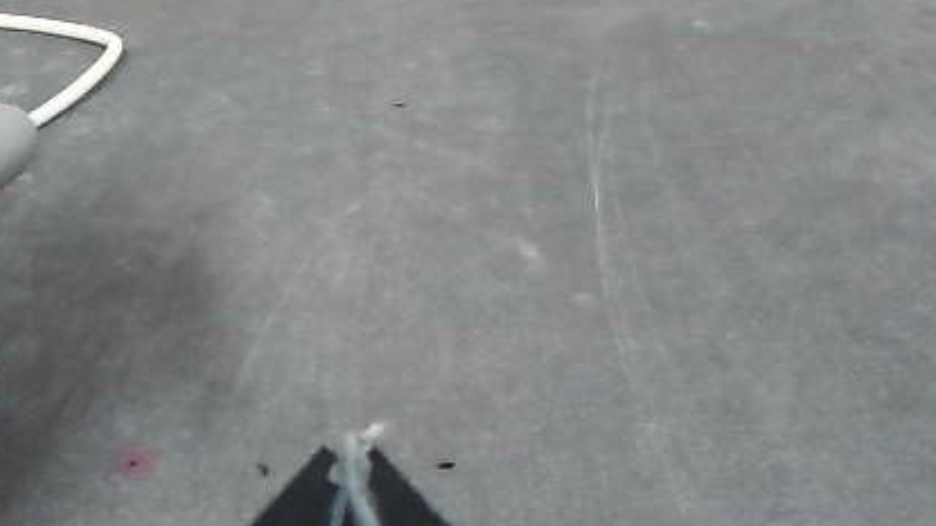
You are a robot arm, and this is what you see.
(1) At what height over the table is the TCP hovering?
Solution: about 11.7 cm
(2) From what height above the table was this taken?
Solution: about 21.4 cm
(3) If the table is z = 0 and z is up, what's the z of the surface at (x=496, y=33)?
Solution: about 0.0 cm
